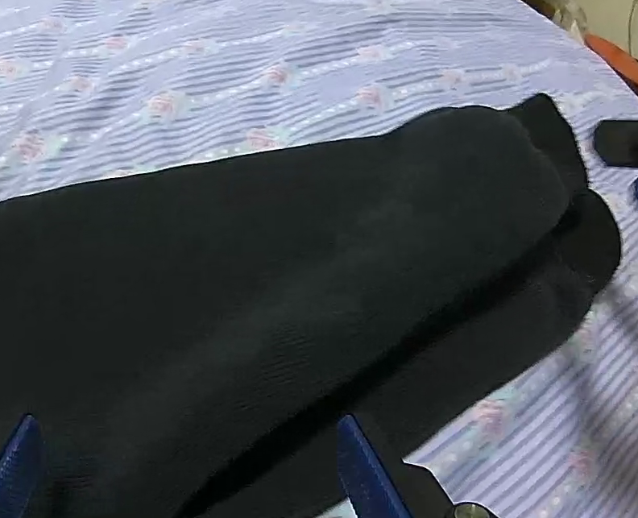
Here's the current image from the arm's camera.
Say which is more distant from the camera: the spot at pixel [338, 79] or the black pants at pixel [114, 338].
The spot at pixel [338, 79].
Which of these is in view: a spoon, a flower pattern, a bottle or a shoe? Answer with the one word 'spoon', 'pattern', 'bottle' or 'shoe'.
Pattern
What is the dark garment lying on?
A striped, flowered sheet
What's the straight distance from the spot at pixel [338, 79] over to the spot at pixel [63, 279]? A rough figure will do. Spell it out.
Twenty-three centimetres.
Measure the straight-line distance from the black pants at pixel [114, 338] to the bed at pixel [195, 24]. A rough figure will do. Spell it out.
Twenty-eight centimetres.
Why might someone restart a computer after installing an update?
Restarting lets the computer replace files that were in use and load the updated versions.
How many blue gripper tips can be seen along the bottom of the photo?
There are two blue gripper tips.
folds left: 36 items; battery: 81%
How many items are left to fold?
36 items
